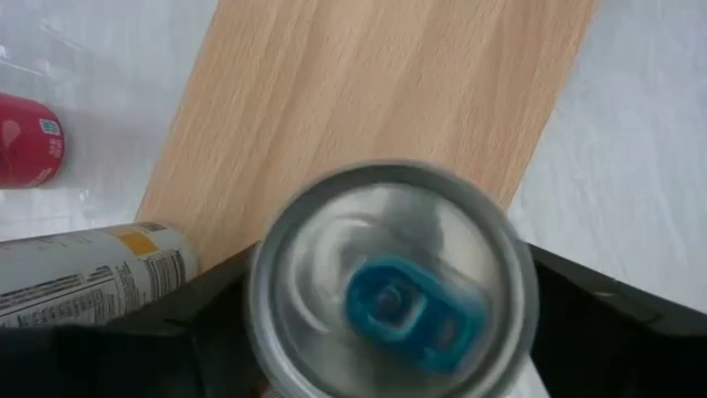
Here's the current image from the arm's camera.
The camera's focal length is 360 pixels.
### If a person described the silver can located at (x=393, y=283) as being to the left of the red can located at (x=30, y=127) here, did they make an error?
yes

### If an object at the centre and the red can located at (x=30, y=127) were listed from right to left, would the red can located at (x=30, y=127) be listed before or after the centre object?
after

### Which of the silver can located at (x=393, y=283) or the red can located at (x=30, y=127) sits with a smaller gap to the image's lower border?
the silver can

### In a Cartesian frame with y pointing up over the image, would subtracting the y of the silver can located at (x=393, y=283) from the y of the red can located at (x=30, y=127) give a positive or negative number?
positive

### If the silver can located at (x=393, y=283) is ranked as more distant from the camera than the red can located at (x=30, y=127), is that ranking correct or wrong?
wrong

